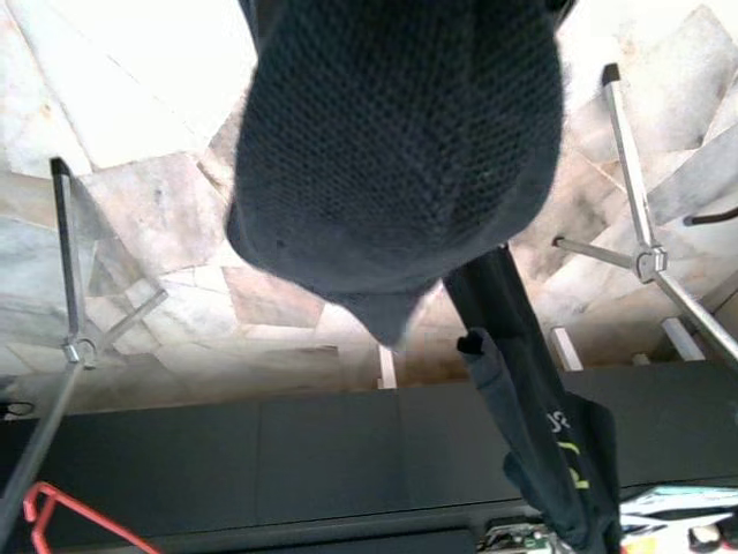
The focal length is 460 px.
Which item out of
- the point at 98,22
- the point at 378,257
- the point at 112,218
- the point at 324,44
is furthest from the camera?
the point at 112,218

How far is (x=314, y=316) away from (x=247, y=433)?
1.231 feet

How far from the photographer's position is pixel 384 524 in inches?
43.47

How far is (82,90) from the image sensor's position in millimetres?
792

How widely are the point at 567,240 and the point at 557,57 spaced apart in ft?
3.918

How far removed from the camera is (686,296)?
77.5cm

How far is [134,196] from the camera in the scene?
0.971 m

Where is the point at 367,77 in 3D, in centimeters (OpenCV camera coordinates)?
(0.0, -2.8, 6.1)

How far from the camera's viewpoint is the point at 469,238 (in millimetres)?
82

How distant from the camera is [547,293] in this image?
1393 millimetres

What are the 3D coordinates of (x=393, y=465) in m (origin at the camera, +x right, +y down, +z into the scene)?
(0.061, 0.453, 1.162)

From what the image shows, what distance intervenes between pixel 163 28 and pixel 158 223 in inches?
17.12

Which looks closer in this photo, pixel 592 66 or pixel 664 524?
pixel 592 66

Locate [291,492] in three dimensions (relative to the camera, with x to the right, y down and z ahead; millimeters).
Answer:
(-191, 502, 1120)

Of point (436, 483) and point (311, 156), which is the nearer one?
point (311, 156)

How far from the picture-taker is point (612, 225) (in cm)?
118.5

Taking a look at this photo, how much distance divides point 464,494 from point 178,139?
3.333 feet

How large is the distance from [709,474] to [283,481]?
1.057 metres

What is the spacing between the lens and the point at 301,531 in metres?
1.072

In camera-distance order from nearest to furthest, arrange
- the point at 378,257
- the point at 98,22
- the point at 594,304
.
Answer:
1. the point at 378,257
2. the point at 98,22
3. the point at 594,304

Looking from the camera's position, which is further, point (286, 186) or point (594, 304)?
point (594, 304)

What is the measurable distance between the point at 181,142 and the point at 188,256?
0.329m

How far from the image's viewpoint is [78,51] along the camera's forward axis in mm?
744
